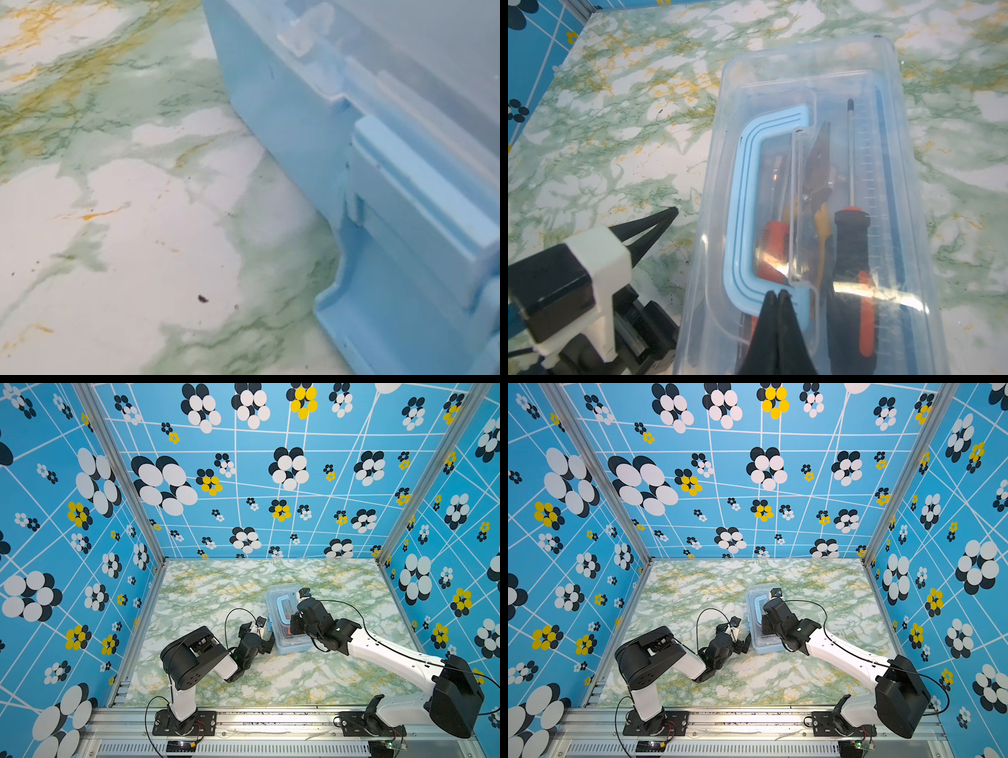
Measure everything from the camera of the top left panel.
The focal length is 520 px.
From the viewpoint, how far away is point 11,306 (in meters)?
0.171

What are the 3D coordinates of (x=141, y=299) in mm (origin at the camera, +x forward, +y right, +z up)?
(164, -31, -31)

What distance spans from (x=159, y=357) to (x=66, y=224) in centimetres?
6.2

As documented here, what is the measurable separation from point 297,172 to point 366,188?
0.067 metres

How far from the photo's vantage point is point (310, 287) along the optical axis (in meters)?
0.156

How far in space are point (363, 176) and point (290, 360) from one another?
0.201ft

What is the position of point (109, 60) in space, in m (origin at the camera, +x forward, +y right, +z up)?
(0.246, -0.062, 0.055)

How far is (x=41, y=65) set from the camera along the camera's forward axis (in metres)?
0.252

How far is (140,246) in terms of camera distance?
0.177m

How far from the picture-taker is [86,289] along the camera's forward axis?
17.0cm

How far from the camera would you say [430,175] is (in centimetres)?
9.6

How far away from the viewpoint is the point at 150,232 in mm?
180

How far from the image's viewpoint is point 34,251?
184 millimetres

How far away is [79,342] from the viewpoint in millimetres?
159

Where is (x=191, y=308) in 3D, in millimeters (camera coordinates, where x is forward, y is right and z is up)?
(159, -16, -33)

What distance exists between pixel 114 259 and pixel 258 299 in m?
0.051
